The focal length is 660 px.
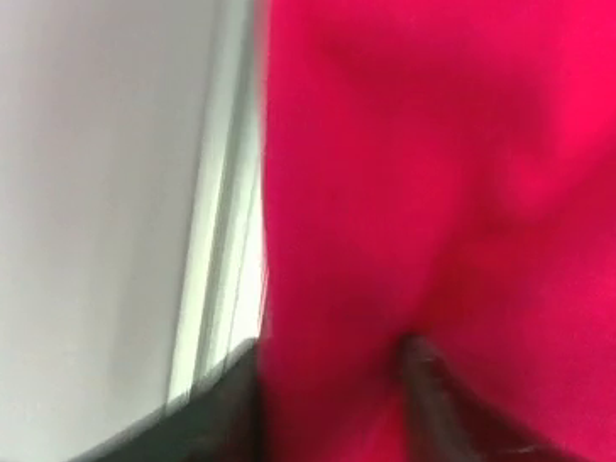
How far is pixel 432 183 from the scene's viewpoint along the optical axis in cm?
14.1

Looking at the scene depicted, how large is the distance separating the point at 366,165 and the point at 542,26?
0.047 m

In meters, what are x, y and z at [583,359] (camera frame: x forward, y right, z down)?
(0.139, 0.059, 0.028)

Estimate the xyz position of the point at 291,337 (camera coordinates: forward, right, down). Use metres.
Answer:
(0.131, -0.003, 0.021)

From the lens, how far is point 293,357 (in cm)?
13.1

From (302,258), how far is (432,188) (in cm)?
3.2

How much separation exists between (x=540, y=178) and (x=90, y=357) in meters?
0.140

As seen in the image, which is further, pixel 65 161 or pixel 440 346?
pixel 65 161

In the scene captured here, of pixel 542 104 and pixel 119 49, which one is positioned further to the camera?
pixel 119 49

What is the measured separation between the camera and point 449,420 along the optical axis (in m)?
0.093

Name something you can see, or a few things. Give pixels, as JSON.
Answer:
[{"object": "metal rail", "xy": [224, 200]}]

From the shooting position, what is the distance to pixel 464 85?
0.141 metres

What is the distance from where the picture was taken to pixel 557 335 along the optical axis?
139mm

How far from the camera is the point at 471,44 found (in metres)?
0.140

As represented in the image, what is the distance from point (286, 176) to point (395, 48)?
35 millimetres

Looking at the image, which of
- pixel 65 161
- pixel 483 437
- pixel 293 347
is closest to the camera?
pixel 483 437

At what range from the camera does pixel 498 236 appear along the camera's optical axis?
0.143 metres

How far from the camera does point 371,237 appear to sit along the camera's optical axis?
139mm
